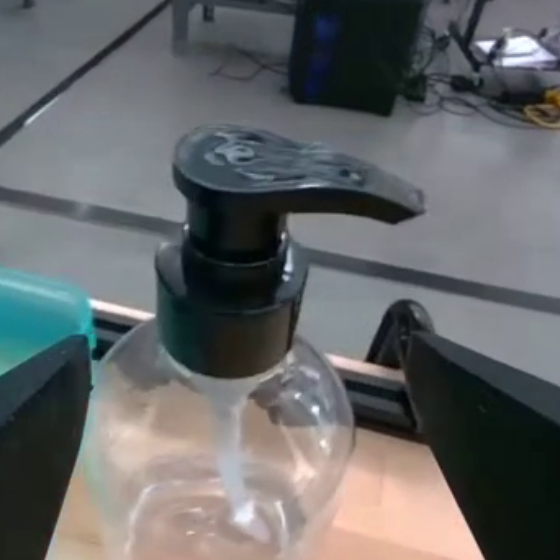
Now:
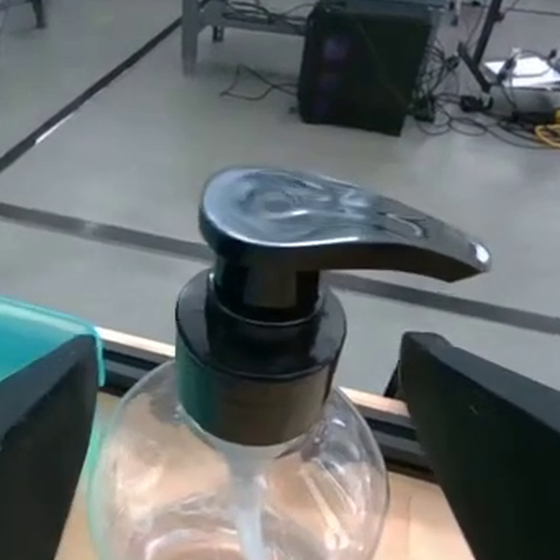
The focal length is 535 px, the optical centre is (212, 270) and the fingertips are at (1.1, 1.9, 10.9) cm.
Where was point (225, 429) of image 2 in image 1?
[202, 364]
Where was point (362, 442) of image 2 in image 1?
[333, 393]
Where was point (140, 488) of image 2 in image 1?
[131, 437]
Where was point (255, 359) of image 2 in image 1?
[226, 298]
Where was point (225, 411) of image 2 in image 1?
[201, 347]
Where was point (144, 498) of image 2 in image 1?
[136, 447]
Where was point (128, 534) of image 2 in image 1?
[123, 480]
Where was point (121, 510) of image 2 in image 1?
[116, 457]
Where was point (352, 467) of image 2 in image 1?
[320, 407]
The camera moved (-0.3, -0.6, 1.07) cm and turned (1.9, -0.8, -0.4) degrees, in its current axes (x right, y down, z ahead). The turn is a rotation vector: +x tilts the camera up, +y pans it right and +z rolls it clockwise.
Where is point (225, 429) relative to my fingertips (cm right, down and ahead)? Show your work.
Same point in image 1: (202, 364)
Lens distortion: small
Corrected for the turn = (202, 364) rotated by (-1.9, 0.8, 0.4) degrees = (209, 382)
Parallax in y = 382 − 429 = -47 px
Pixels from centre = 382 − 270 = 112 px
Depth = (focal length × move down − pixels from centre × move ahead) ÷ parallax = (535 × (-0.6) − 112 × 1.07) ÷ (-47) = (-321 − 119.84) ÷ (-47) = -440.84 ÷ (-47) = 9.4 cm
Right of the camera = (x − centre x) × depth ÷ focal length = (225 − 212) × 9.4 ÷ 535 = 0.2 cm
Down from the camera = (y − centre y) × depth ÷ focal length = (429 − 270) × 9.4 ÷ 535 = 2.8 cm
Offset = (right, down, depth) − fingertips = (0.2, 2.8, 9.4) − (1.1, 1.9, 10.9) = (-0.9, 0.9, -1.5) cm
Between the fingers? yes
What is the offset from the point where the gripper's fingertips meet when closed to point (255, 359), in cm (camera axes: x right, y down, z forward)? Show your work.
Same point in image 1: (226, 298)
Lens distortion: small
Corrected for the turn = (226, 298) rotated by (-1.9, 0.8, 0.4) degrees = (233, 316)
Parallax in y = 316 − 359 = -43 px
Pixels from centre = 316 − 270 = 46 px
Depth = (focal length × move down − pixels from centre × move ahead) ÷ parallax = (535 × (-0.6) − 46 × 1.07) ÷ (-43) = (-321 − 49.22) ÷ (-43) = -370.22 ÷ (-43) = 8.6 cm
Right of the camera = (x − centre x) × depth ÷ focal length = (255 − 212) × 8.6 ÷ 535 = 0.7 cm
Down from the camera = (y − centre y) × depth ÷ focal length = (359 − 270) × 8.6 ÷ 535 = 1.4 cm
Offset = (right, down, depth) − fingertips = (0.7, 1.4, 8.6) − (1.1, 1.9, 10.9) = (-0.4, -0.5, -2.3) cm
Between the fingers? maybe
